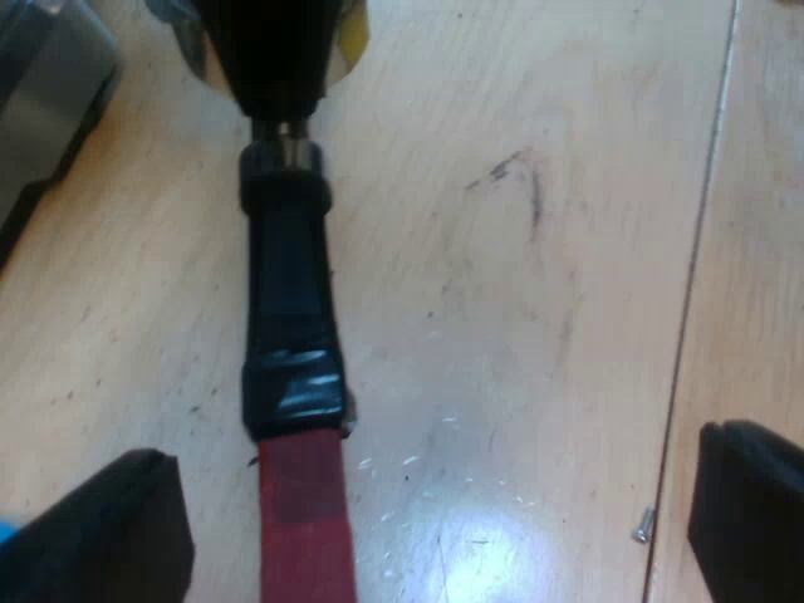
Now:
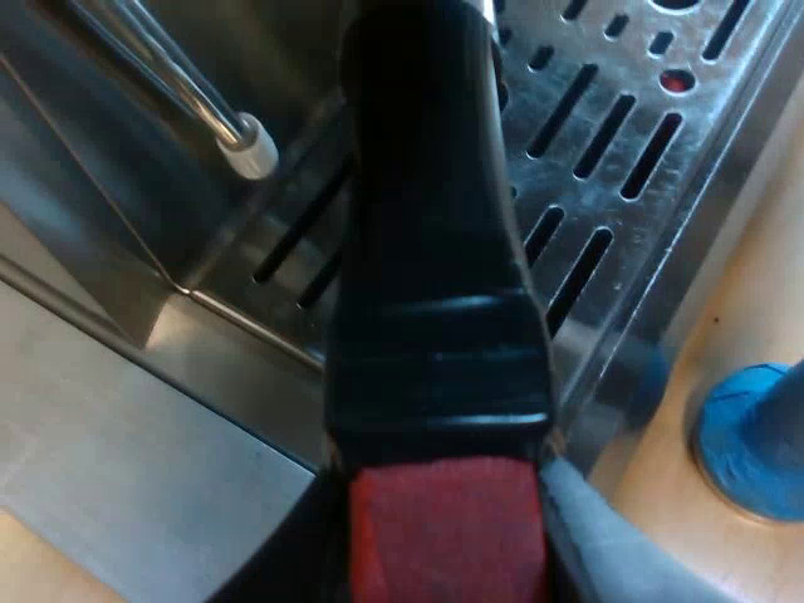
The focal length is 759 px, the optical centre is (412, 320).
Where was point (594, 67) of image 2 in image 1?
out of view
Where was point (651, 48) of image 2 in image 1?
out of view
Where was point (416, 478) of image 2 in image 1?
moved
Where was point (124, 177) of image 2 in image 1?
out of view
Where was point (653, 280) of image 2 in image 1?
out of view
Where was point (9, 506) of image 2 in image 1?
out of view
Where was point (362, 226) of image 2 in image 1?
moved
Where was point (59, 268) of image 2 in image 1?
out of view
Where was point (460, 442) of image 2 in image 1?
moved
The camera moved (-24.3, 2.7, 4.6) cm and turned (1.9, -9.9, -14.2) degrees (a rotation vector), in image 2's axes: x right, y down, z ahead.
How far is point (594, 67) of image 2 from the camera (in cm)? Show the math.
Match in image 1: out of view, so can't triangulate
Estimated depth: about 25.2 cm
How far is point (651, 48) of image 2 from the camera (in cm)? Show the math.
Match in image 1: out of view, so can't triangulate
Estimated depth: about 25.4 cm
